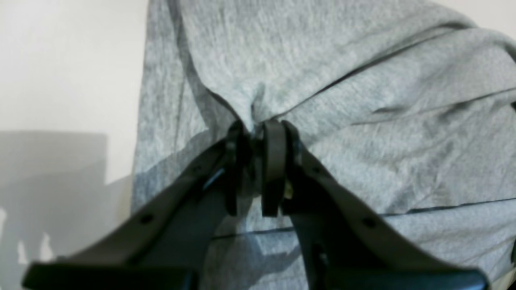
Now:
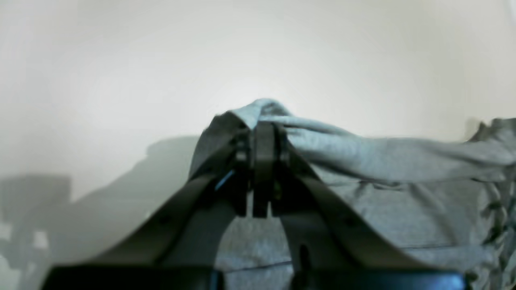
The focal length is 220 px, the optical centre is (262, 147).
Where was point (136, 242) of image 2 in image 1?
on the gripper
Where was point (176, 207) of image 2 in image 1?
on the gripper
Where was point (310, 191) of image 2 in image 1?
on the gripper
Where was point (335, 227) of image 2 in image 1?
on the gripper
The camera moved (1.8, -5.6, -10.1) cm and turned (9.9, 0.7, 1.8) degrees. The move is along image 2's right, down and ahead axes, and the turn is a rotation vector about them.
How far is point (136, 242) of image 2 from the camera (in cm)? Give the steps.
Match in image 1: it moves with the camera, so can't triangulate
Depth by eye ≈ 5.4 cm
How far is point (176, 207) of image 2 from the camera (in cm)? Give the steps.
Match in image 1: it moves with the camera, so can't triangulate
Depth by eye ≈ 6.7 cm
